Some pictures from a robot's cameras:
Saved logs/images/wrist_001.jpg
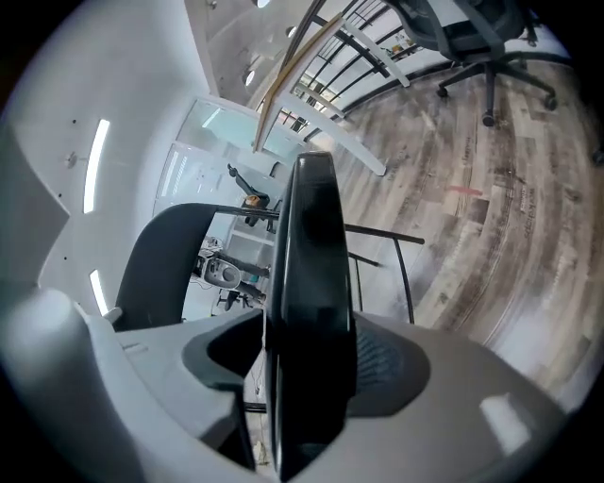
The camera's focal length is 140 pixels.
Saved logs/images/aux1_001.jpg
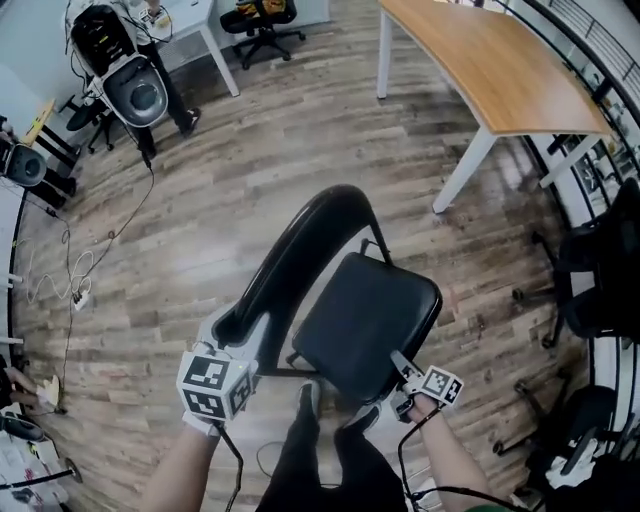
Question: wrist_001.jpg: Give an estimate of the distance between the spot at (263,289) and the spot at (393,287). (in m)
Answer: 2.037 metres.

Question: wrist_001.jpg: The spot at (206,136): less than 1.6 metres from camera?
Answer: No.

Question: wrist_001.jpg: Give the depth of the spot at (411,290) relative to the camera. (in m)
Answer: 0.495 metres.

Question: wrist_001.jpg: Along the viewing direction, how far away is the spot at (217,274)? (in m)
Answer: 1.506 metres.

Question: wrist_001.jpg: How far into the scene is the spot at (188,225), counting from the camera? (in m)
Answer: 0.284 metres.

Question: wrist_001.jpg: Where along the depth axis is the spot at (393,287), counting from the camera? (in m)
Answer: 0.575 metres.

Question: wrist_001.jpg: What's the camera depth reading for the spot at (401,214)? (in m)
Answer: 0.629 metres.

